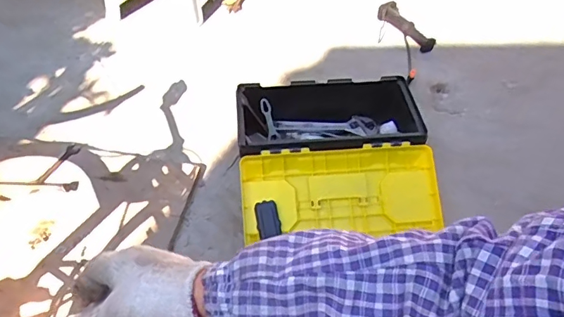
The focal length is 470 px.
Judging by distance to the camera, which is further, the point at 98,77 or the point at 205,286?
the point at 98,77

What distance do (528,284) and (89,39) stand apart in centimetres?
160.2

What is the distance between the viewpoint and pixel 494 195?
4.046 ft

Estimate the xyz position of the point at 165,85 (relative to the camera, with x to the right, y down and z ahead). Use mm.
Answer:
(-354, -221, 1424)

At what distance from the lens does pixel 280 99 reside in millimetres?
1194

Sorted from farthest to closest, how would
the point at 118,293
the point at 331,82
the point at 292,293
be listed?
the point at 331,82
the point at 118,293
the point at 292,293

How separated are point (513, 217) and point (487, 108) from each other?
330 millimetres

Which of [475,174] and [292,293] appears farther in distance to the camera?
[475,174]

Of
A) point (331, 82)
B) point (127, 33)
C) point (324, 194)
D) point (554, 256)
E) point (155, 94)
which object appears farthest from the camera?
point (127, 33)

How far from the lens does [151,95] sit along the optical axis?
137.5 centimetres

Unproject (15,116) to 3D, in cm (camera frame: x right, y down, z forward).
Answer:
(-73.5, -11.4, 128.8)

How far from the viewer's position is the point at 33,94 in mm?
1360

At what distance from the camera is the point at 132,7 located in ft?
5.303

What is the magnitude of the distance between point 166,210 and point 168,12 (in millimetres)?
811

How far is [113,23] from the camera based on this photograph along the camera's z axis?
5.302ft

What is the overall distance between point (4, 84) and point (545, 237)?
1.495 m

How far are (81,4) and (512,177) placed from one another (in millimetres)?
1520

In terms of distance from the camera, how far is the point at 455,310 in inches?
12.68

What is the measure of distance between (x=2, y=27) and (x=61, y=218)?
36.64 inches

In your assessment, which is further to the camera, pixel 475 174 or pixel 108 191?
pixel 475 174

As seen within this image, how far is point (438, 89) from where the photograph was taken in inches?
54.63

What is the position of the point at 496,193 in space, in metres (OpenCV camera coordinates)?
(0.569, 0.092, 1.239)

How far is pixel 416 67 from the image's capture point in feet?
4.746
